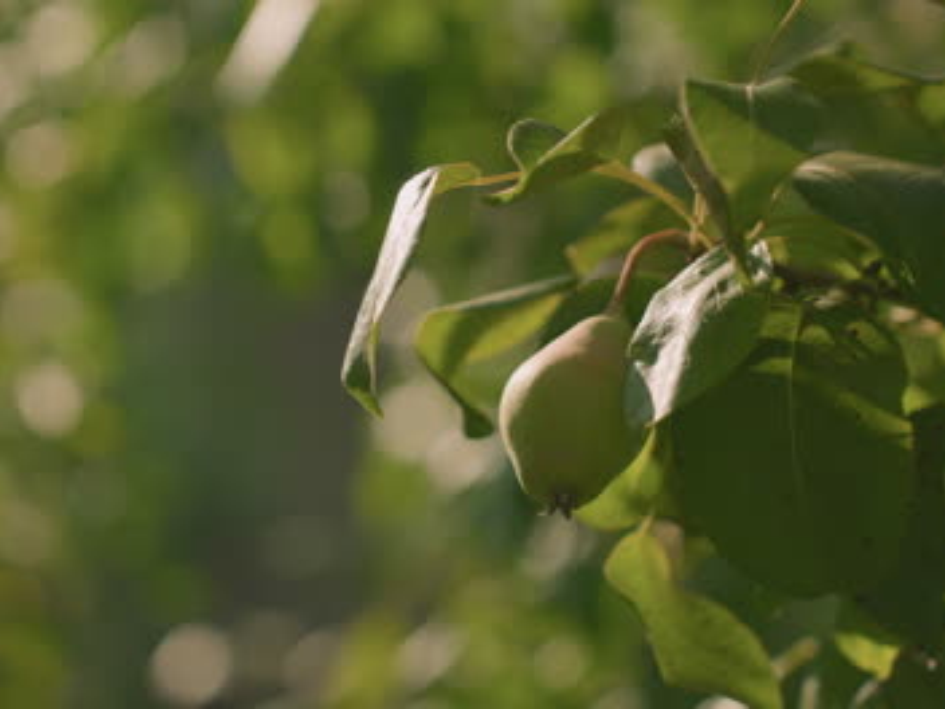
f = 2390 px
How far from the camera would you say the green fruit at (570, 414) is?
Roughly 573 mm.
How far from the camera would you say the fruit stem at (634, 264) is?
Roughly 627 mm.
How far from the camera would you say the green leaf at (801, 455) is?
Roughly 580 mm.
